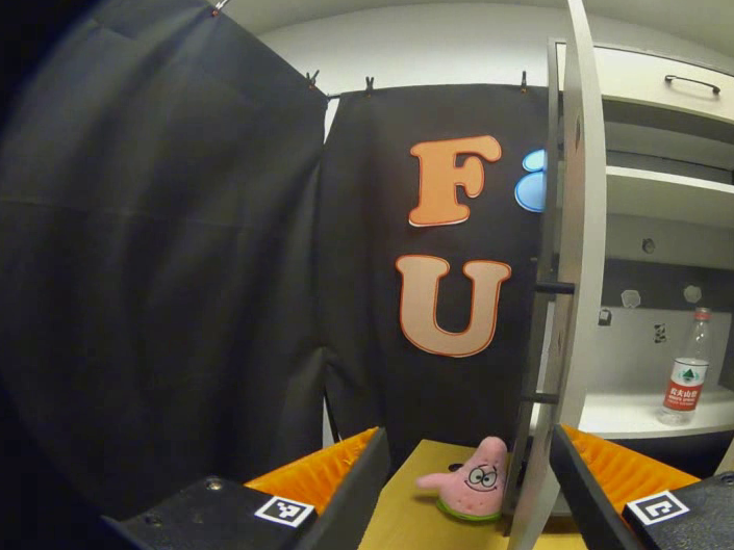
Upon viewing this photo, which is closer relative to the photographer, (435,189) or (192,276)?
(192,276)

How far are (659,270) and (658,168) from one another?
284 mm

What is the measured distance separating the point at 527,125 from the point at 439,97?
32.6 centimetres

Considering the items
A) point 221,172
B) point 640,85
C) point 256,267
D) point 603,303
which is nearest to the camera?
point 640,85

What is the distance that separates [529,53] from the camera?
87.1 centimetres

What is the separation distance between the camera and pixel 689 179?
31.1 centimetres

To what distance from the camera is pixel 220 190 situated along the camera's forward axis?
2.309 ft

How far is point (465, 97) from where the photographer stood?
0.919 metres

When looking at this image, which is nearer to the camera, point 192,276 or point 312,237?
point 192,276

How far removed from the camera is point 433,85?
0.980 metres

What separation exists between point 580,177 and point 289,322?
83.5 centimetres

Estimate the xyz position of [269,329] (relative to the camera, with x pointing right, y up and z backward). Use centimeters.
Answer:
(-26.4, -15.7, -84.5)

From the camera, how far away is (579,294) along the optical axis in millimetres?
182

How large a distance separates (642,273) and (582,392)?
1.917 feet

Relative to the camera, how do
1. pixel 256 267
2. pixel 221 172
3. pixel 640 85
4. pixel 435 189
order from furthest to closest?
pixel 435 189 → pixel 256 267 → pixel 221 172 → pixel 640 85

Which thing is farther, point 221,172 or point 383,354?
point 383,354

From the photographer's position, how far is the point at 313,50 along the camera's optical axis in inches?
51.12

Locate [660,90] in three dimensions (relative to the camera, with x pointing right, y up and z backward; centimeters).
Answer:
(46.5, 37.6, -31.6)

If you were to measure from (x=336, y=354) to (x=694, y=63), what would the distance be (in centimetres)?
125.7

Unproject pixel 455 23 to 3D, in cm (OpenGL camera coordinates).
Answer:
(26.7, 126.2, -103.6)

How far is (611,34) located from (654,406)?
80.40 inches

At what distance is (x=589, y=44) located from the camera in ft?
0.587

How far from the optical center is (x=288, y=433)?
856 millimetres
